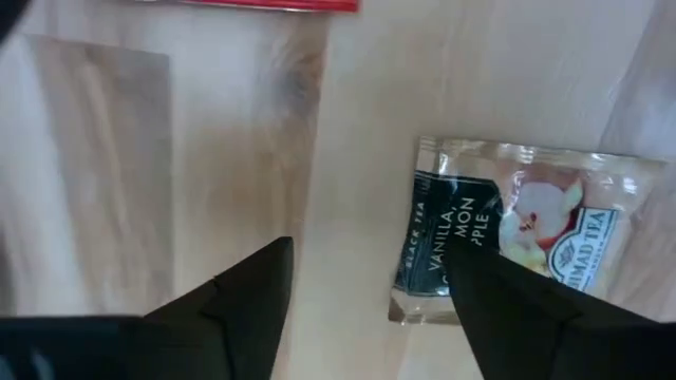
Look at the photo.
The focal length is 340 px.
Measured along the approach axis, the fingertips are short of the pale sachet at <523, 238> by 0.8 centimetres.
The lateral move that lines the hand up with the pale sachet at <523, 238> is 5.3 centimetres right.
